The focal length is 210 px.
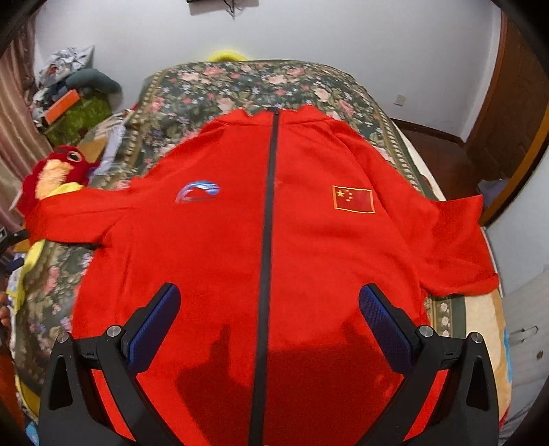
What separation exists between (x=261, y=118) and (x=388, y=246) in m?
0.289

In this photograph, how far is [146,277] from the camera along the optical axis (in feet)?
0.722

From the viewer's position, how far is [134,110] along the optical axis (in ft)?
1.507

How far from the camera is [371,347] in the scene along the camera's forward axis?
158mm

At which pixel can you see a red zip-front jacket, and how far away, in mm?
(213, 247), 234 mm

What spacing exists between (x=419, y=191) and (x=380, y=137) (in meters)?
0.188

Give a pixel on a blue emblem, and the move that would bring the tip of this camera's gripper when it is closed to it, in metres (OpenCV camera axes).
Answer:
[198,193], offset (-0.097, -0.083, 0.150)

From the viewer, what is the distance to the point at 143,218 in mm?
274

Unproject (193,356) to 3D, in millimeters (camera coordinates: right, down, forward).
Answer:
(-68, 117, 156)

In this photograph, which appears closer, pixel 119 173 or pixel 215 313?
pixel 215 313

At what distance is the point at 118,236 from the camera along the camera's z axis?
0.871 feet

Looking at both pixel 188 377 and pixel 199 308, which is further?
pixel 199 308

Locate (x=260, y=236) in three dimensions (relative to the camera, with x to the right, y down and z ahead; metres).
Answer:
(-0.008, 0.011, 0.239)

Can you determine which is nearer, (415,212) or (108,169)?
(415,212)

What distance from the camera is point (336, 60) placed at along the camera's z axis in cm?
100.7

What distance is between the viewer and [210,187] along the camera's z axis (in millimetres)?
282

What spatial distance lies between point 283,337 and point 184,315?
99mm

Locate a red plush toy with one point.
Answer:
(55, 172)

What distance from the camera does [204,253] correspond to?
9.07 inches

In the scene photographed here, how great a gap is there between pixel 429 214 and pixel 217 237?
313 millimetres
